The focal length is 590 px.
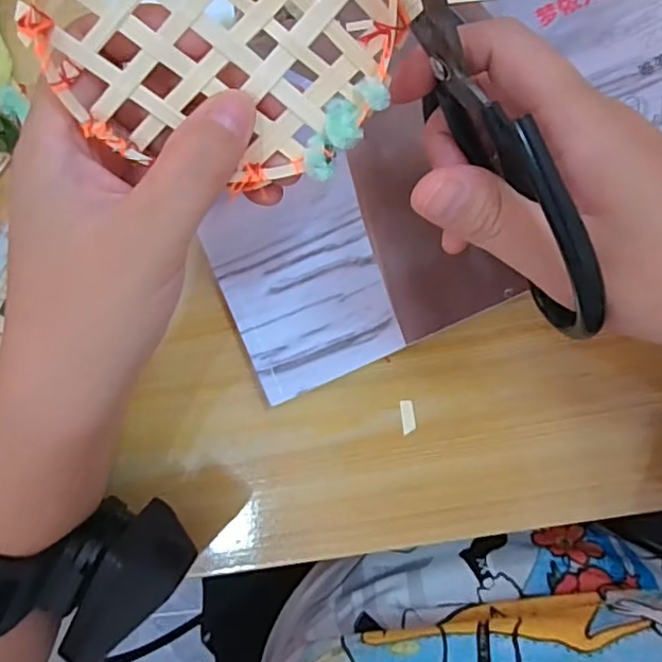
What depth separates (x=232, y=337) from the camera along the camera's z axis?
292 millimetres

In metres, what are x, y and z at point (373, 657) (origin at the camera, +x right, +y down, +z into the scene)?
(0.016, 0.124, 0.248)

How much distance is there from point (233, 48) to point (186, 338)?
0.157 meters

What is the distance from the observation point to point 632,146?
170mm

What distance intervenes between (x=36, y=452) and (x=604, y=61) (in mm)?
285

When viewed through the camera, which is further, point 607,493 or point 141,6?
point 607,493

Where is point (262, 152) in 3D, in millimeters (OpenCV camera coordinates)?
(-23, -60, 191)

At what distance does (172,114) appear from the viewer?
18.1 centimetres

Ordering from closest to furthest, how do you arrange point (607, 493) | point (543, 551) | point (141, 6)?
point (141, 6), point (607, 493), point (543, 551)

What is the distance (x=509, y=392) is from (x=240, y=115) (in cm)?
17.6

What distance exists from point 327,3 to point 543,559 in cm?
27.9

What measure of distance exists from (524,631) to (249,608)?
1.063 feet

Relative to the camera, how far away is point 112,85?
0.564 ft

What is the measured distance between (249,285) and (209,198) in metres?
0.106

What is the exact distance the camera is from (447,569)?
323mm

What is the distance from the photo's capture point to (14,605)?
0.230m

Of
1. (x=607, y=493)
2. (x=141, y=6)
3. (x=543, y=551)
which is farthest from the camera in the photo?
(x=543, y=551)

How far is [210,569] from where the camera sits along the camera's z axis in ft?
0.961

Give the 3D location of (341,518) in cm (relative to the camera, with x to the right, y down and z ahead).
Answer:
(0.4, 8.5, 28.8)

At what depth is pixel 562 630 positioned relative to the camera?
23.7cm

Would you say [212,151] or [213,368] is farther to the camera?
[213,368]

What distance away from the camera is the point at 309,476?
0.290m

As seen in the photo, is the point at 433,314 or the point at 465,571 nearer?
the point at 433,314
